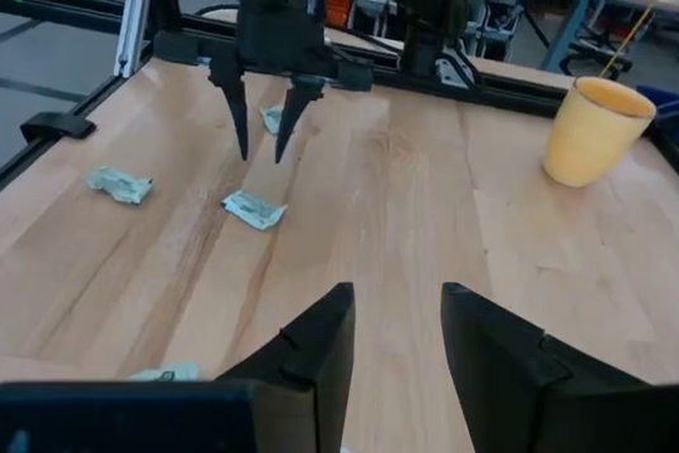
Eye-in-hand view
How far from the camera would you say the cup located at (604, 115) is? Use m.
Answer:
Roughly 0.409 m from the viewpoint.
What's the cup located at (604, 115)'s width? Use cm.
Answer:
Just about 8.1 cm.
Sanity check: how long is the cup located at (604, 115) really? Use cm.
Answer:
Best guess, 12.2 cm.
